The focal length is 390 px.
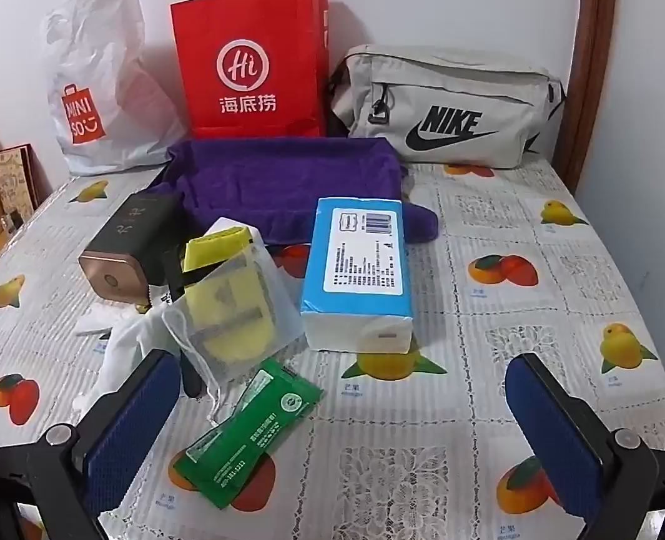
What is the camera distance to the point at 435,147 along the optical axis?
559 mm

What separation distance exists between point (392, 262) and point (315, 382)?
123mm

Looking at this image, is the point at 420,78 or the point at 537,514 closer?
the point at 537,514

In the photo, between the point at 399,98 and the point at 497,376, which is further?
the point at 399,98

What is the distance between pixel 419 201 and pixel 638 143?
0.409 m

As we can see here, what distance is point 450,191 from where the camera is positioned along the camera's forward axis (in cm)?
52.8

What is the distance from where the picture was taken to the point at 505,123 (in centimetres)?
52.7

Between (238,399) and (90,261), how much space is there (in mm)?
213

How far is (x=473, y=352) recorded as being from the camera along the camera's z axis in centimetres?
32.6

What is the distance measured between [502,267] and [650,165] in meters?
0.353

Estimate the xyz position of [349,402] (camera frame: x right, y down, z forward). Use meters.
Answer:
(0.013, 0.106, 0.296)

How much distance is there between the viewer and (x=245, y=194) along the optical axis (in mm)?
522

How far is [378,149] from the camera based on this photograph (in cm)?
55.2

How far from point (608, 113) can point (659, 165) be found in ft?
0.578

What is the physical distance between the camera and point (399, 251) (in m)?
0.343

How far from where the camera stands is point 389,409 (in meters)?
0.290

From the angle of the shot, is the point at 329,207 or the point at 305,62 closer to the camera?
the point at 329,207

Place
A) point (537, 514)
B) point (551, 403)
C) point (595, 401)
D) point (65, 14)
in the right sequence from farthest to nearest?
point (65, 14), point (595, 401), point (537, 514), point (551, 403)

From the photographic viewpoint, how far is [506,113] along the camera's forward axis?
52.0cm

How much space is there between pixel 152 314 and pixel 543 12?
775mm

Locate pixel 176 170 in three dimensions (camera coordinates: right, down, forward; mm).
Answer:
(-241, -149, 543)

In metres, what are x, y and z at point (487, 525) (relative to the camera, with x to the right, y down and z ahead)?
(0.106, 0.182, 0.211)

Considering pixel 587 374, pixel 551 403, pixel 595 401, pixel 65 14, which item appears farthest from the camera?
pixel 65 14
